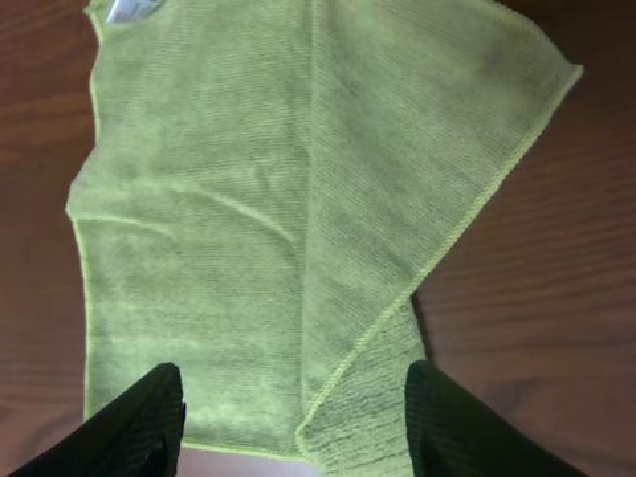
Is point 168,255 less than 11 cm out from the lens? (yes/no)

no

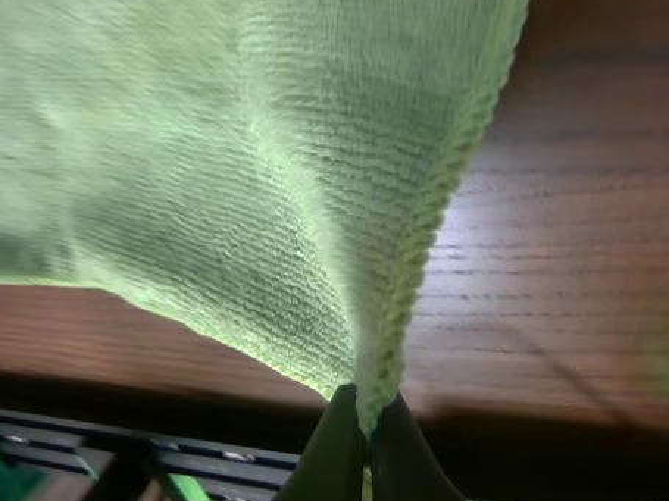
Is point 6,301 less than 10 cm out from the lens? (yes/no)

no

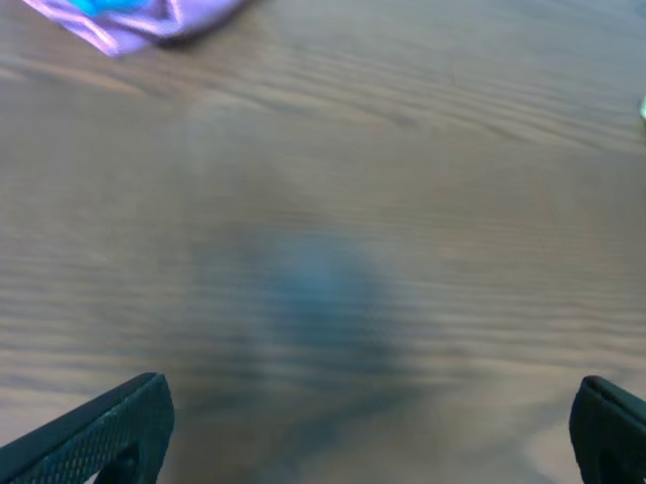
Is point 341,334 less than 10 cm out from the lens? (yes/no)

no

